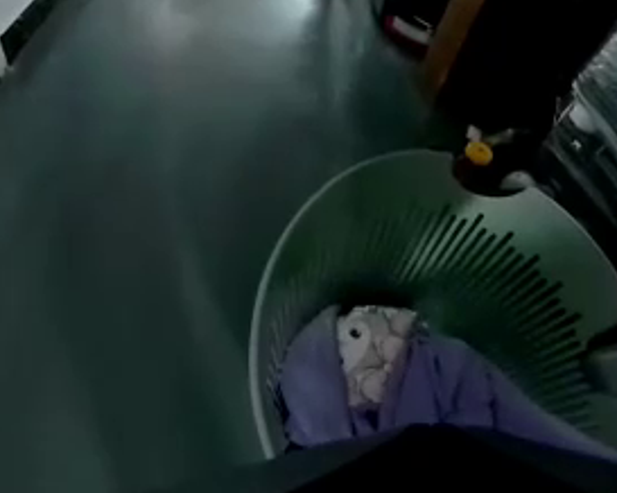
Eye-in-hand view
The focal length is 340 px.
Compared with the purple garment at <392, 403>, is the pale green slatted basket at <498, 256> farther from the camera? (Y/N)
Y

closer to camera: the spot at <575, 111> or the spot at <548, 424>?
It looks like the spot at <548, 424> is nearer.

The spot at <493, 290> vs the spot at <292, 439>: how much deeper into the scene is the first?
That's about 70 millimeters.

